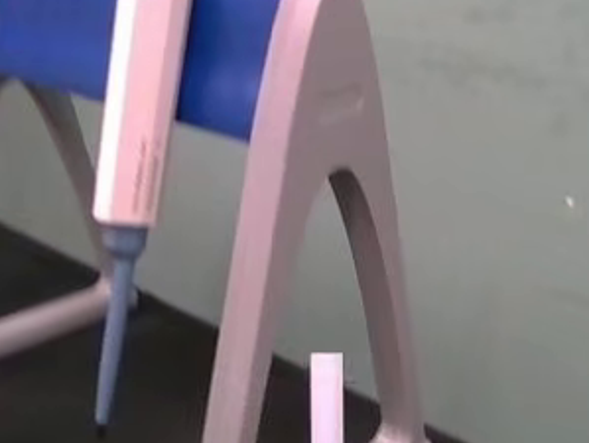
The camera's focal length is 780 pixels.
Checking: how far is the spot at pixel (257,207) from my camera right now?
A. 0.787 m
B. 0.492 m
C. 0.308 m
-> C. 0.308 m
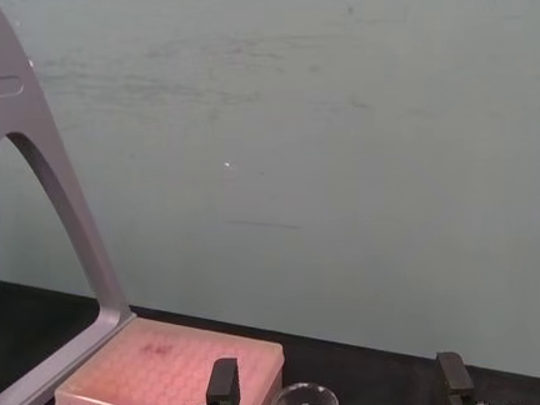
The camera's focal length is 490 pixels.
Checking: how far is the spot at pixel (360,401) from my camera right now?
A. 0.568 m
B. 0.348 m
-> B. 0.348 m
